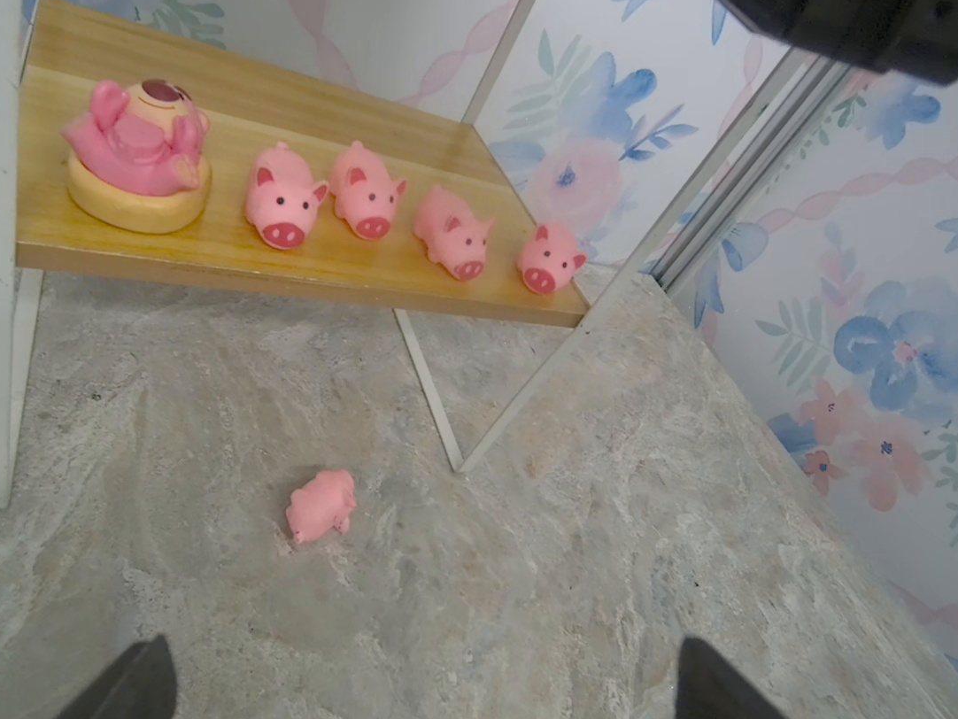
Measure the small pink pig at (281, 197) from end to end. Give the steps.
Physical size ≈ 3.3 cm
Opposite edges: (254, 225), (309, 170)
Apparent size = √((309 - 254)² + (225 - 170)²) = 78 px
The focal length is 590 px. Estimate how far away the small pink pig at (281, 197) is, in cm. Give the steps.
Distance = focal length × physical size / apparent size = 590 × 3.3 / 78 = 25.0 cm
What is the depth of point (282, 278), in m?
0.254
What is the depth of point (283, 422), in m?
0.404
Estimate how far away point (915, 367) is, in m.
0.639
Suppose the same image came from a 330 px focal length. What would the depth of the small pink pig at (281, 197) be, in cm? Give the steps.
Distance = focal length × physical size / apparent size = 330 × 3.3 / 78 = 14.0 cm
